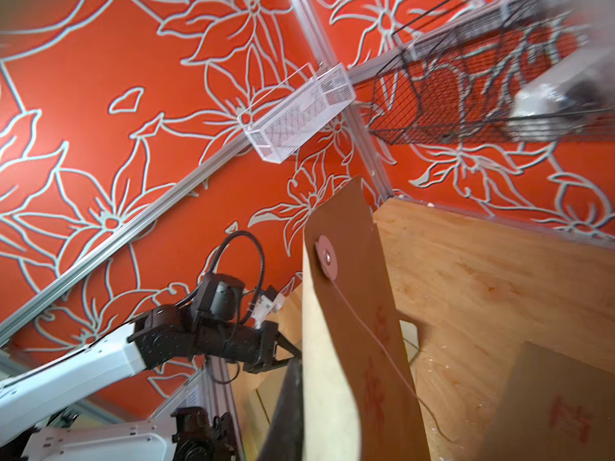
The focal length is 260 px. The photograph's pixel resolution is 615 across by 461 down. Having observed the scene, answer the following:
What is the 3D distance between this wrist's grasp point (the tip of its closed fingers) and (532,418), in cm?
43.4

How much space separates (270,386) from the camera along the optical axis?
23.69 inches

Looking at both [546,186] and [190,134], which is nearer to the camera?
[546,186]

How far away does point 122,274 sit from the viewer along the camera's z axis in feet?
2.12

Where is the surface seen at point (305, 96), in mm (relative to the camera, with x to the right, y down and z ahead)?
(-4, -281, 573)

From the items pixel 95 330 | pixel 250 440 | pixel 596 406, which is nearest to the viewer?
pixel 596 406

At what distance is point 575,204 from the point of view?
47.5cm

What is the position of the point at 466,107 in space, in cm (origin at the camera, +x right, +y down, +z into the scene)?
(31.1, -22.5, 50.5)

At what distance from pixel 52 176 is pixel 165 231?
243 millimetres

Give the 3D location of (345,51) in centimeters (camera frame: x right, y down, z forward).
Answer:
(9.8, -43.4, 66.1)

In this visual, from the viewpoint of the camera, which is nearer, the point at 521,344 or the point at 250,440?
the point at 521,344

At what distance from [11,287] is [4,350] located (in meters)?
0.13

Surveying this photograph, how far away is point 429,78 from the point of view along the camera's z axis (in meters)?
0.52

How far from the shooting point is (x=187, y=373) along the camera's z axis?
77.9cm

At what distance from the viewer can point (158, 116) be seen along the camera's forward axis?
59.4 centimetres

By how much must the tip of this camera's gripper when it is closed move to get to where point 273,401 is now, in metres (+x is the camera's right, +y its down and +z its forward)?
(-0.075, 0.299, 0.474)

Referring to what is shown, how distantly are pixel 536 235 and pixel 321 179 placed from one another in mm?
539

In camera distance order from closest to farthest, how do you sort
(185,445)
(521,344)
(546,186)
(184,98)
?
(521,344) < (185,445) < (546,186) < (184,98)

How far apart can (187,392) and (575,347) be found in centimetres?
85.9

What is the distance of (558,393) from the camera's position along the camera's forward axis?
35.6 cm

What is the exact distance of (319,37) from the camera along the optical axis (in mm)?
677

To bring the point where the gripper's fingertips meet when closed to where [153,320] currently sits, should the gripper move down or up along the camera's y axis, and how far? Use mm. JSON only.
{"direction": "down", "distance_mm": 79}

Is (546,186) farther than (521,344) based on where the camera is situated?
Yes

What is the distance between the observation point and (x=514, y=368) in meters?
0.40

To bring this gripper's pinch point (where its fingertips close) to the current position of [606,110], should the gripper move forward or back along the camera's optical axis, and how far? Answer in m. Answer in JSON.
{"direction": "forward", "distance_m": 0.175}

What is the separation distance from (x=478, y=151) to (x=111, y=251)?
86.3cm

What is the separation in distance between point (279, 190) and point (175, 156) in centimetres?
28.7
